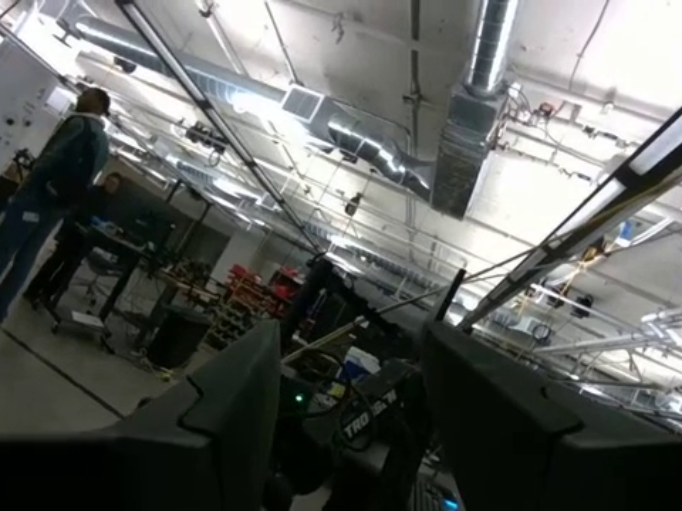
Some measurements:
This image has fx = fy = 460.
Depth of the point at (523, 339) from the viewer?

4.68 m.

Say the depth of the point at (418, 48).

2.61 m.

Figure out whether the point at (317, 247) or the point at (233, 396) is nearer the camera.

The point at (233, 396).

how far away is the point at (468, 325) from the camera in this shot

4.54 m.

